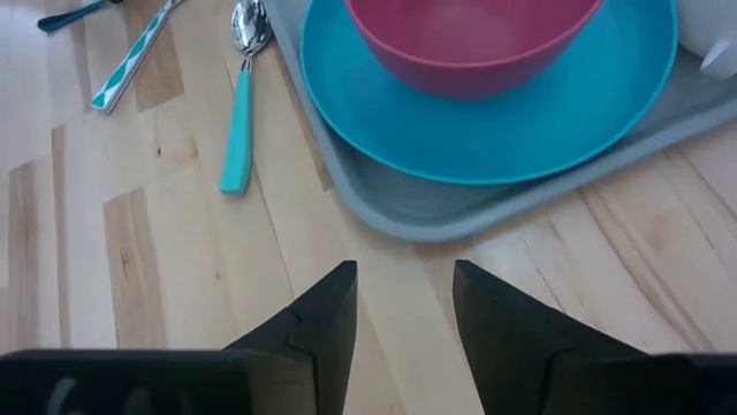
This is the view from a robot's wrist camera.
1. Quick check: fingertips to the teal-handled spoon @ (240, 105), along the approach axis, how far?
I'd say 21.8cm.
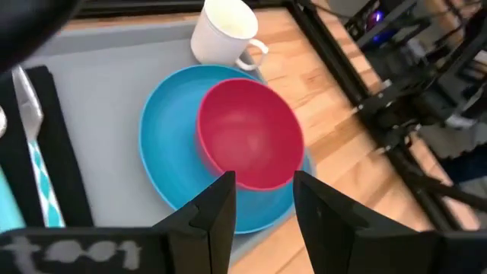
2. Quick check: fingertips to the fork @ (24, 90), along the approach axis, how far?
I'd say 17.9cm.
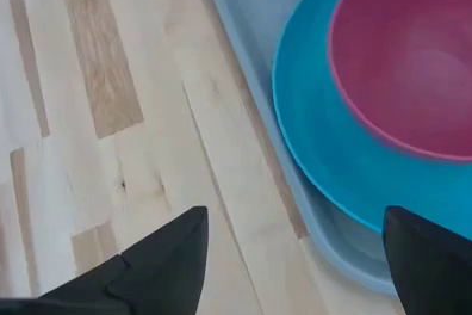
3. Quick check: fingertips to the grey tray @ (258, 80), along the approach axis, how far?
I'd say 21.8cm.
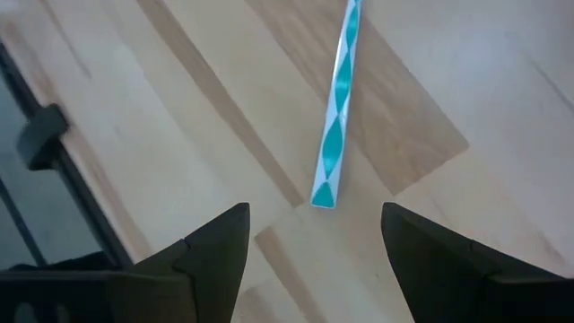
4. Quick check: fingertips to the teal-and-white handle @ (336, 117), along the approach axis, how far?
I'd say 6.1cm.
